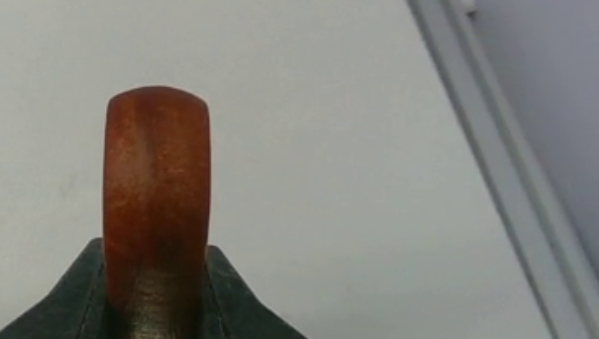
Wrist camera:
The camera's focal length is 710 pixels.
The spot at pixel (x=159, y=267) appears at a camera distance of 11 centimetres.
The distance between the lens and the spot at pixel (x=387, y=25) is 68 centimetres.
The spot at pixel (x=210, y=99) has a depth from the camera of 63 centimetres.
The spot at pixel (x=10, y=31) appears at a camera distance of 66 centimetres.
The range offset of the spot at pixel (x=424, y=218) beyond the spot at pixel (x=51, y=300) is 49 centimetres.
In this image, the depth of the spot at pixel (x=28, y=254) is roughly 54 centimetres.
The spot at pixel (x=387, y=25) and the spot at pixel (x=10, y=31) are 36 centimetres apart.
